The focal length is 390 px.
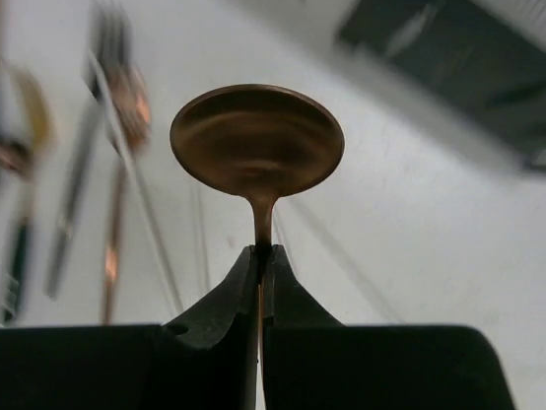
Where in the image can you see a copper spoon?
(255, 142)

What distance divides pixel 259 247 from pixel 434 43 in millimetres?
132

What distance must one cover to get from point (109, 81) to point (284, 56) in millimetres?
128

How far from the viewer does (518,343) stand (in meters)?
0.322

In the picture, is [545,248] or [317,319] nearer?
[317,319]

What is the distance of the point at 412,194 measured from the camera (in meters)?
0.302

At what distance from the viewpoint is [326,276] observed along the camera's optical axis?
311mm

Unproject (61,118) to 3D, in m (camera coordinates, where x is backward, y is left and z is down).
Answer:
(-0.290, 0.157, -0.064)

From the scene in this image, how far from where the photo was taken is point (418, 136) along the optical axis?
0.972ft

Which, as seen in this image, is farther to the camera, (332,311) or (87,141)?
(332,311)

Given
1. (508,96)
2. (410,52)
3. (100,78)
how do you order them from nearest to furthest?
(508,96)
(410,52)
(100,78)

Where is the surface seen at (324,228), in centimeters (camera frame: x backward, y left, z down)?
(-30.5, -4.1, 1.8)

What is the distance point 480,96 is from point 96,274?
0.292 meters

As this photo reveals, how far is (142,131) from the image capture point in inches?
11.37

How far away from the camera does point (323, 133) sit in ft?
0.447

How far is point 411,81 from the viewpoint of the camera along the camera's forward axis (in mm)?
245

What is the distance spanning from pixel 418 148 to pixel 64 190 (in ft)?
0.894

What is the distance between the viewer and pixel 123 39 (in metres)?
0.280
